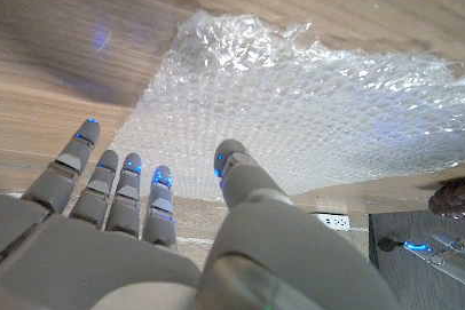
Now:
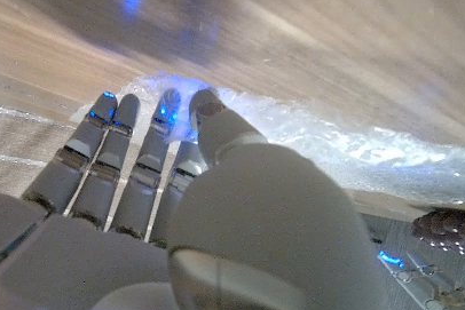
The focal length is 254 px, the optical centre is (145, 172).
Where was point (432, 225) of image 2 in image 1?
[447, 199]
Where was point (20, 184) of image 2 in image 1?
hidden
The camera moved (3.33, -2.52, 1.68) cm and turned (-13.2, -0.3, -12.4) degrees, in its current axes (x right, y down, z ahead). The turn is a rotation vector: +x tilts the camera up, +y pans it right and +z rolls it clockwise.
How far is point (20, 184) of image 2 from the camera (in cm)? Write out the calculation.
In image 1: hidden, so can't triangulate
Depth: about 66.2 cm
